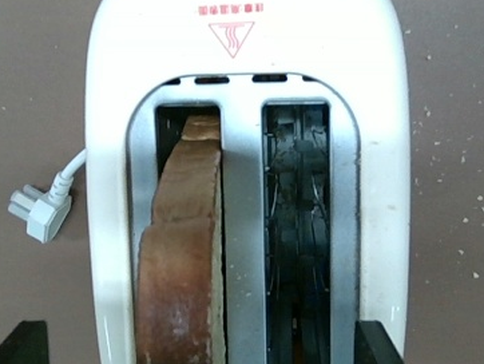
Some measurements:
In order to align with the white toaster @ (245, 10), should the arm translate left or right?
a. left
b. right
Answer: b
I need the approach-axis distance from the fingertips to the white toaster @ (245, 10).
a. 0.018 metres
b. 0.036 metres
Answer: b
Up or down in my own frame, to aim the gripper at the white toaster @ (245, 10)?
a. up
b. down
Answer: a
